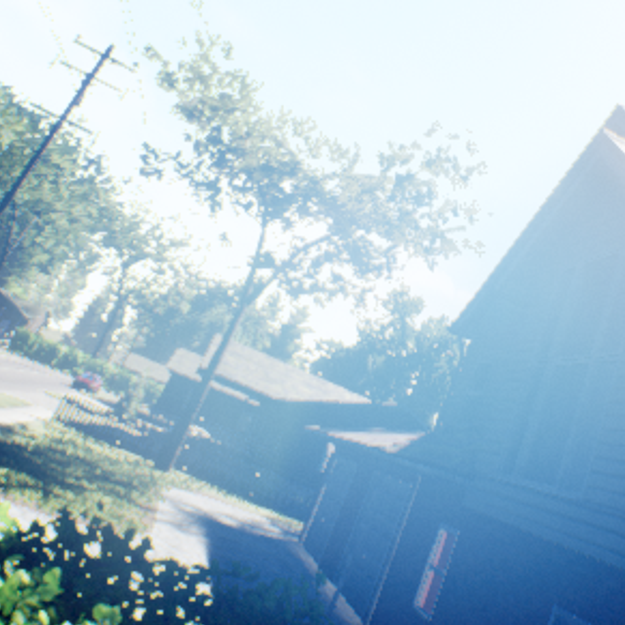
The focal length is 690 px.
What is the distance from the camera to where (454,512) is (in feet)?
46.3

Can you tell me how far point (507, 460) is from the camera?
34.2ft

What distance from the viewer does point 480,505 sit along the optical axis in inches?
412

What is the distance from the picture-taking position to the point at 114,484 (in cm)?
2155

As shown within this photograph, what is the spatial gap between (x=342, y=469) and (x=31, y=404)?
1731cm

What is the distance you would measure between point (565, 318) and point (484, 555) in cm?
460

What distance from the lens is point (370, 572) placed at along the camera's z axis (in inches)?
691

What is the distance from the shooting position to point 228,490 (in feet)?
109

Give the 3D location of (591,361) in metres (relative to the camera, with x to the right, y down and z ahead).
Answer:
(3.74, 0.66, 8.83)

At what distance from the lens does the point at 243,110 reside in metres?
29.9

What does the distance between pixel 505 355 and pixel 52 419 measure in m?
22.6

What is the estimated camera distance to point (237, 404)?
66.3 metres

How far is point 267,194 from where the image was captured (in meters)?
35.7

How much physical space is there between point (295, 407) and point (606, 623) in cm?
3187

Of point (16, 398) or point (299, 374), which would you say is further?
point (299, 374)

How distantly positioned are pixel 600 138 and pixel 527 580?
22.3 feet

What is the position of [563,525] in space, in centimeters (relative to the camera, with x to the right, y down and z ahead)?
(299, 245, 812)

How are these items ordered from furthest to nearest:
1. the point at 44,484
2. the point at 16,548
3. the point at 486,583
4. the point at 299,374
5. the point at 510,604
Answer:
the point at 299,374
the point at 44,484
the point at 486,583
the point at 510,604
the point at 16,548

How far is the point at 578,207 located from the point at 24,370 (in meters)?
59.8

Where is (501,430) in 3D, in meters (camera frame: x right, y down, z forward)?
(3.00, 1.80, 10.74)

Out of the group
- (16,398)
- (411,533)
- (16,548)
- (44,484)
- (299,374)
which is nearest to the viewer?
(16,548)

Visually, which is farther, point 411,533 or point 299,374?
point 299,374

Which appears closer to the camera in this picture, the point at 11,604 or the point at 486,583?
the point at 11,604
